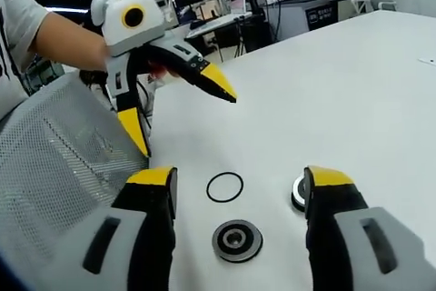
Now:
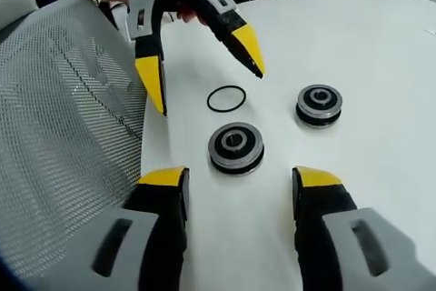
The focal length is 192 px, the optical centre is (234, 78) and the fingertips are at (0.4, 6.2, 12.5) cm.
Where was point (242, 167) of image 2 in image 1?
[244, 259]
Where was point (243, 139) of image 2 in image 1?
[243, 237]
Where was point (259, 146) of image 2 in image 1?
[257, 240]
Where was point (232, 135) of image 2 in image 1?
[233, 234]
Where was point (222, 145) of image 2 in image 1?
[225, 243]
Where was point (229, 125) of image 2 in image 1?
[228, 222]
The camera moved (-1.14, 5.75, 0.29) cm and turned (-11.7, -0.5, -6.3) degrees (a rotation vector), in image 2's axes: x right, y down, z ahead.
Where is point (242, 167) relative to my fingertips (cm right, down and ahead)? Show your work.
In image 1: (244, 259)
Lens distortion: too large to triangulate
Depth by eye ~ 12.4 cm
Right of the camera ~ 0.5 cm
Down from the camera ~ 6.2 cm
From the fingertips = (right, down, depth) - fingertips = (0.5, 6.2, 12.4) - (0.4, 6.2, 12.5) = (0.1, 0.0, -0.1) cm
Between the fingers? yes
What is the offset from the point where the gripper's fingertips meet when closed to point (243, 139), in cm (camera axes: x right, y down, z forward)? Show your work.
In image 1: (243, 237)
Lens distortion: too large to triangulate
Depth by eye ~ 13.7 cm
Right of the camera ~ 0.7 cm
Down from the camera ~ 4.5 cm
From the fingertips = (right, down, depth) - fingertips = (0.7, 4.5, 13.7) - (0.4, 6.2, 12.5) = (0.3, -1.7, 1.2) cm
Between the fingers? maybe
